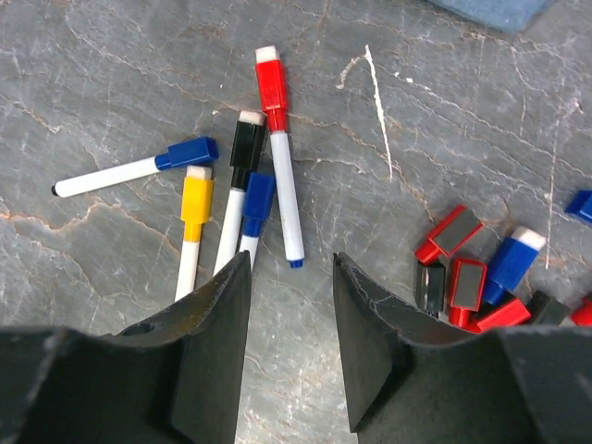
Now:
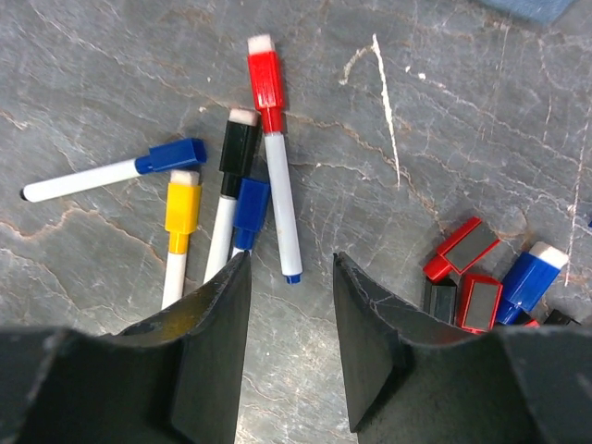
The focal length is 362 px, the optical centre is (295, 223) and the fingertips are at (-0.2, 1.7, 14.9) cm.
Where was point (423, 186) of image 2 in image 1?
[413, 178]
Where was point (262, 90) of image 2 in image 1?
[268, 94]
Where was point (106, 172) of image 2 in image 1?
[129, 169]
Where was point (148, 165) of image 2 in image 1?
[166, 161]
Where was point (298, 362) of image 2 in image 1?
[301, 343]
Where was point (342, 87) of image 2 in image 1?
[339, 91]
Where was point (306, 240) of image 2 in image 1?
[308, 229]
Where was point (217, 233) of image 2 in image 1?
[227, 223]
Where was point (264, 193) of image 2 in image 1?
[269, 186]
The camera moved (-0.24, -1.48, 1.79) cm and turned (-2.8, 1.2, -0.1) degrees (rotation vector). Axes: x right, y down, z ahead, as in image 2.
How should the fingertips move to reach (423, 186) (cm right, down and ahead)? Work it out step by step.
In image 1: (413, 178)
Lens distortion: small
With the camera's turn undone = (413, 178) rotated by (2.8, -1.2, 0.1) degrees = (406, 160)
Parallax in y = 160 - 186 = -26 px
Pixels from centre = 160 - 223 = -63 px
Depth = (focal length · move down - pixels from centre · move ahead) / parallax = (362 · (-1.48) - (-63) · 1.79) / (-26) = (-535.76 - (-112.77)) / (-26) = -422.99 / (-26) = 16.3 cm
Right of the camera = (x - centre x) · depth / focal length = (423 - 295) · 16.3 / 362 = 5.8 cm
Down from the camera = (y - centre y) · depth / focal length = (186 - 223) · 16.3 / 362 = -1.7 cm
Offset = (right, down, depth) - fingertips = (5.8, -1.7, 16.3) - (-0.2, 1.7, 14.9) = (6.0, -3.4, 1.4) cm
Between the fingers? no
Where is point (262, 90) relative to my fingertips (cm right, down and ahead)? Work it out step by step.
In image 1: (268, 94)
Lens distortion: small
With the camera's turn undone = (268, 94) rotated by (2.8, -1.2, 0.1) degrees = (260, 73)
Parallax in y = 73 - 90 = -17 px
Pixels from centre = 73 - 223 = -150 px
Depth = (focal length · move down - pixels from centre · move ahead) / parallax = (362 · (-1.48) - (-150) · 1.79) / (-17) = (-535.76 - (-268.5)) / (-17) = -267.26 / (-17) = 15.7 cm
Right of the camera = (x - centre x) · depth / focal length = (262 - 295) · 15.7 / 362 = -1.4 cm
Down from the camera = (y - centre y) · depth / focal length = (90 - 223) · 15.7 / 362 = -5.8 cm
Offset = (right, down, depth) - fingertips = (-1.4, -5.8, 15.7) - (-0.2, 1.7, 14.9) = (-1.2, -7.5, 0.8) cm
Between the fingers? no
